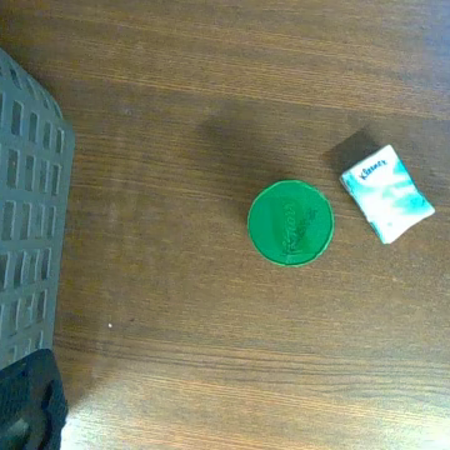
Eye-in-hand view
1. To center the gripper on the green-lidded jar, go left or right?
right
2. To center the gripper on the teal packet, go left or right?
right
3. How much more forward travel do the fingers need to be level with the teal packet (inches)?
10.7
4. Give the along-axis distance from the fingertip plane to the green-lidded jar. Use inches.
8.3
